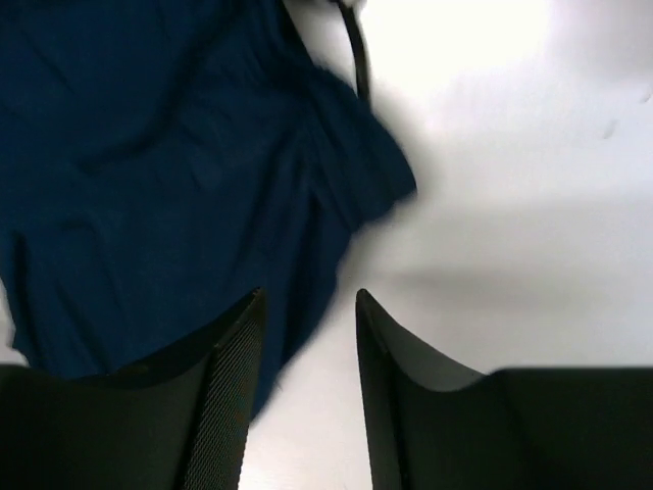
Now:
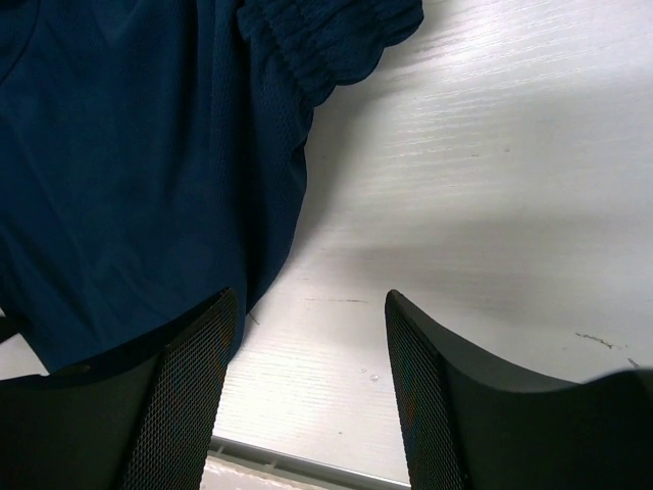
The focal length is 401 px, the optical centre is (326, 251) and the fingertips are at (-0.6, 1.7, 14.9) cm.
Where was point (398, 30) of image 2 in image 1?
[401, 192]
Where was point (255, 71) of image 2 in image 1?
[322, 215]
